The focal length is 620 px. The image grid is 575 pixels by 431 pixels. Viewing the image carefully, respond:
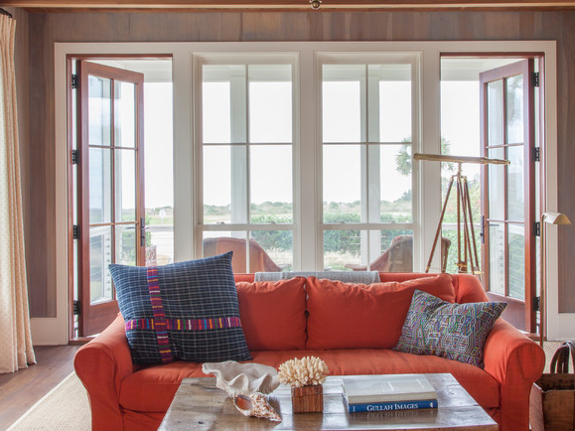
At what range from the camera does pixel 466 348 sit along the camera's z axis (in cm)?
280

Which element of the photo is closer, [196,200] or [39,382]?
[39,382]

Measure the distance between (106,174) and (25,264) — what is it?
0.98 m

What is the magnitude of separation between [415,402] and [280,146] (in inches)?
118

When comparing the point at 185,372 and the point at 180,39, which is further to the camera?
the point at 180,39

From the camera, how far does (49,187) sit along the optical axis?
16.0 feet

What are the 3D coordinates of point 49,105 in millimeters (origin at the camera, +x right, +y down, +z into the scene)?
(-1839, -852, 4848)

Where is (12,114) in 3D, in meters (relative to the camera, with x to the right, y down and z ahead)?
(-1.90, -0.70, 4.35)

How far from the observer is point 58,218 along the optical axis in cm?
488

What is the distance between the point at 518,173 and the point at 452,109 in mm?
1783

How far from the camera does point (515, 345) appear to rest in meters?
2.62

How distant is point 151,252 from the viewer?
673cm

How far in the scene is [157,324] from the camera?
2.87 metres

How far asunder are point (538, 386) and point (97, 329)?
3.49 metres

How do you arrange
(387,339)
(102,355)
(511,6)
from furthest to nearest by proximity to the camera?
(511,6) → (387,339) → (102,355)

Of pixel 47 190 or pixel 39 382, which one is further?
pixel 47 190

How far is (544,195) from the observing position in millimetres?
4758

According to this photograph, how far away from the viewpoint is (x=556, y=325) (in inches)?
190

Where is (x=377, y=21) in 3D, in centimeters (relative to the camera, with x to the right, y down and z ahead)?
(70, -150, 472)

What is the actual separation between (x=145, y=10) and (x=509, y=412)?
12.4 ft

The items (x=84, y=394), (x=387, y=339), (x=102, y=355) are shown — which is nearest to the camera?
(x=102, y=355)

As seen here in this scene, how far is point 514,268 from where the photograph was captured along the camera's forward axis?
5.11 metres

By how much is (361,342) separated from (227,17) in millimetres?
2819
